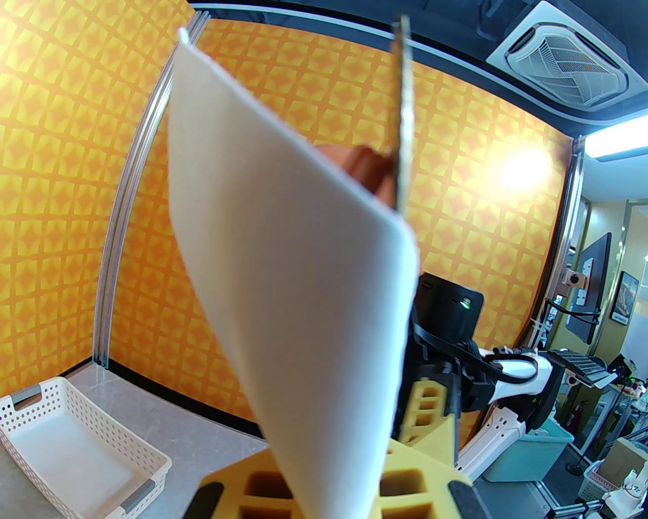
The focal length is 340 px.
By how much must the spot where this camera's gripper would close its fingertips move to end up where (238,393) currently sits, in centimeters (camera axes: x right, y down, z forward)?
(-19.9, 23.9, 64.6)

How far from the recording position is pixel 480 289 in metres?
0.693

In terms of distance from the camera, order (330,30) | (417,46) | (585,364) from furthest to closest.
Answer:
(330,30), (417,46), (585,364)

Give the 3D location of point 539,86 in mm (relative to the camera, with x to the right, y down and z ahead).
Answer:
(1445, -1240, 1667)

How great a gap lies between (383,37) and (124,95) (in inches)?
79.81

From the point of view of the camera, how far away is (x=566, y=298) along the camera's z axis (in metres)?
0.647

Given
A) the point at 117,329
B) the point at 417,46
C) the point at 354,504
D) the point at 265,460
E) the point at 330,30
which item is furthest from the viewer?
the point at 330,30

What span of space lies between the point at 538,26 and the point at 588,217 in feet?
8.233

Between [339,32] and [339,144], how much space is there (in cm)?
195.8

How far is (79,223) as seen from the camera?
559 millimetres

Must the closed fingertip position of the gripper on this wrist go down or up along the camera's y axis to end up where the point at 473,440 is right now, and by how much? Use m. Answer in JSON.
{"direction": "down", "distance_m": 0.218}

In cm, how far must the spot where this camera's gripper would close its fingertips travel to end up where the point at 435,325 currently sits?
21.9

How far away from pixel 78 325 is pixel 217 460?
45.1 cm

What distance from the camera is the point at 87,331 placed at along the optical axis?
674 mm

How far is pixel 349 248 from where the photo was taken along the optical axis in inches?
1.62

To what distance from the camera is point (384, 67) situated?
0.647 meters

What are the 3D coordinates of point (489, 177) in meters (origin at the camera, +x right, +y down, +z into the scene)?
(0.360, -0.203, 0.663)

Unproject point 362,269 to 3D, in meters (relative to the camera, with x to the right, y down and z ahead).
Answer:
(0.004, 0.000, 0.041)

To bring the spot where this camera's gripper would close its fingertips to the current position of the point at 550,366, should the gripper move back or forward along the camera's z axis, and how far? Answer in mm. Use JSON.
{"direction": "forward", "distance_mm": 310}

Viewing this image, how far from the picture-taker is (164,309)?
2.371 ft

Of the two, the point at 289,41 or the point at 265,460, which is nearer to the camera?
the point at 265,460

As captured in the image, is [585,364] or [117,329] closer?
[585,364]

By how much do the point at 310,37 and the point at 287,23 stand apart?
1.941 metres

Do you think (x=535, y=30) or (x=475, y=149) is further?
(x=535, y=30)

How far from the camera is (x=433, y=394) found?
0.185 meters

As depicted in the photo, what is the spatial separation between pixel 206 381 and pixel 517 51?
2277mm

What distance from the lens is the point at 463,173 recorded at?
0.666m
